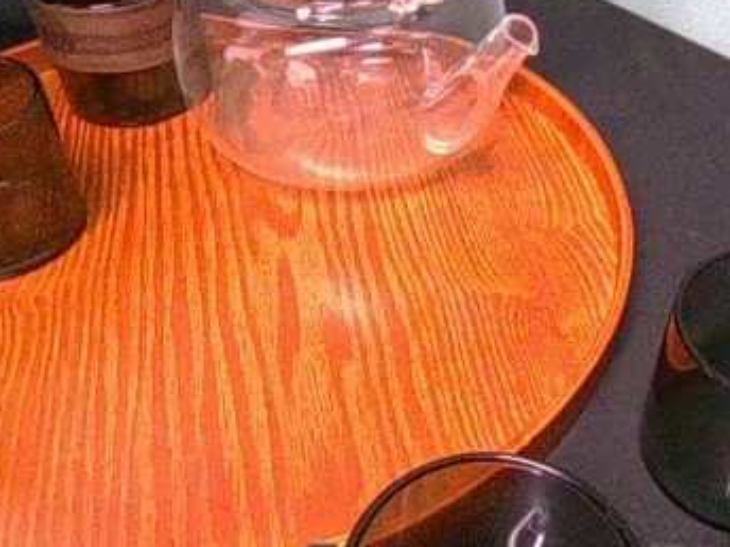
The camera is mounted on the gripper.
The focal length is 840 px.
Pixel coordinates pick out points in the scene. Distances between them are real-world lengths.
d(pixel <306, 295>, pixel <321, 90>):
80 mm
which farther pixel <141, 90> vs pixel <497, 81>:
pixel <141, 90>
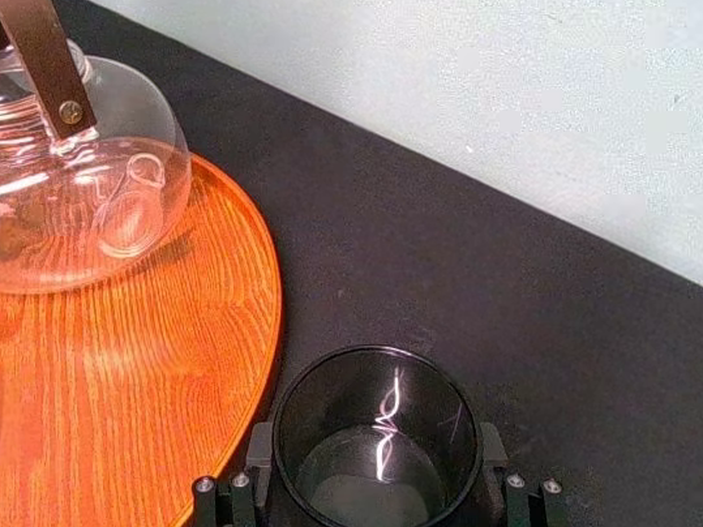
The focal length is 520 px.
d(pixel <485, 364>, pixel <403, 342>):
42 mm
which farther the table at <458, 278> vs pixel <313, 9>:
pixel <313, 9>
